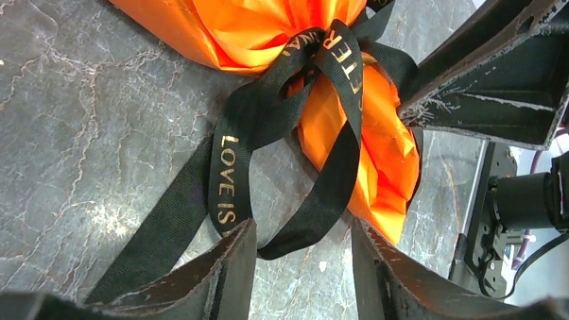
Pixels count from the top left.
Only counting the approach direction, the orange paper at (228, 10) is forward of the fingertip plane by 9 centimeters.
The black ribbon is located 8 centimeters from the end effector's fingertips.
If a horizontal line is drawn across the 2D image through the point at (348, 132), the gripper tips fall below it.
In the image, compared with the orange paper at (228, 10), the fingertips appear lower.
